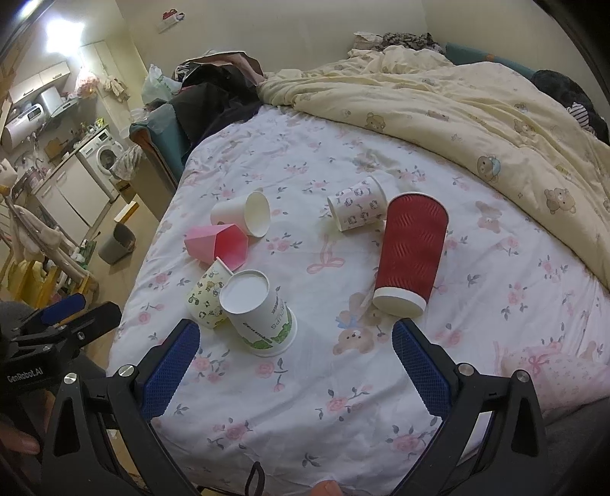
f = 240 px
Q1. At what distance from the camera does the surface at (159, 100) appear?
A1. roughly 76.6 centimetres

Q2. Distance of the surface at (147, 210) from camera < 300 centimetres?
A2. yes

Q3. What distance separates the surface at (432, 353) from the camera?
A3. roughly 7.8 centimetres

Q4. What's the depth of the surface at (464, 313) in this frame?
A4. roughly 20.8 centimetres

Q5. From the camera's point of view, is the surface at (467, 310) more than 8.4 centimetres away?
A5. yes

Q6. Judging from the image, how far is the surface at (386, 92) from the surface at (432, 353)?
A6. roughly 63.7 centimetres

